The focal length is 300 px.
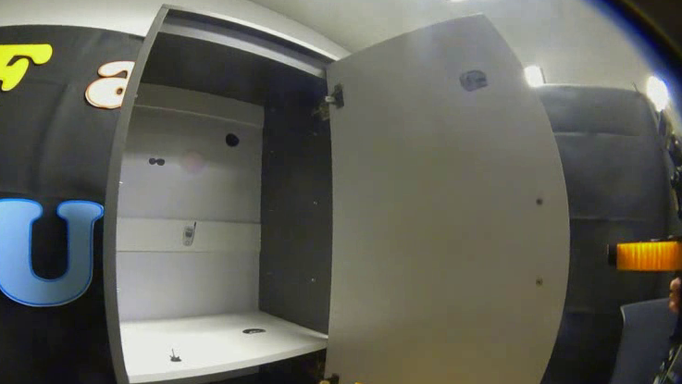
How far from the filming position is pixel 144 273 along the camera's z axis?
481 millimetres

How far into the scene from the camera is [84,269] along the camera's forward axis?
0.49 m

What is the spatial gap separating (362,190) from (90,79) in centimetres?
86.4

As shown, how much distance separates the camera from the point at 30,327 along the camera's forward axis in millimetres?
330

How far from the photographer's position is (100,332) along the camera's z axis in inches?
18.63

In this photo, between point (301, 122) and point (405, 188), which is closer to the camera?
point (405, 188)

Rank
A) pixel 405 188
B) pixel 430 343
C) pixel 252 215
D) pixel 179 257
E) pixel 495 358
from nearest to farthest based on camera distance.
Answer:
pixel 495 358 → pixel 430 343 → pixel 405 188 → pixel 179 257 → pixel 252 215

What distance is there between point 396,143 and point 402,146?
0.01 meters

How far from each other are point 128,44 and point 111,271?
3.144ft

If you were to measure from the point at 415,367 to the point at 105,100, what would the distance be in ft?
3.36

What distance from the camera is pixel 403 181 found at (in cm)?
42.4

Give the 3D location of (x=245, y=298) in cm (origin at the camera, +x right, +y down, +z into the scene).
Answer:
(-22.2, 28.6, 63.2)

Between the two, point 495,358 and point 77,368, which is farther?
point 77,368

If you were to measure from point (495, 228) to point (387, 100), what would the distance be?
27.5 cm

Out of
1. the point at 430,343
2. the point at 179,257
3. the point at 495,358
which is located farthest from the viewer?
the point at 179,257

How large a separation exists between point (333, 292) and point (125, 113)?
0.44 metres

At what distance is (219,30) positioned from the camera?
43.6 cm

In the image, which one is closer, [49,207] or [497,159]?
[497,159]

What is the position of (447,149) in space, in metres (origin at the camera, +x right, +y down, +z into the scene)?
(0.145, -0.069, 0.383)

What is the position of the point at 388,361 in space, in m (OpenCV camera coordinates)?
(0.086, 0.273, 0.368)

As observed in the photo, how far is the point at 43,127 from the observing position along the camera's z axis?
1.554 feet

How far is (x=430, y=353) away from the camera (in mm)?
332

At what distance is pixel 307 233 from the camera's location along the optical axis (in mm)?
561
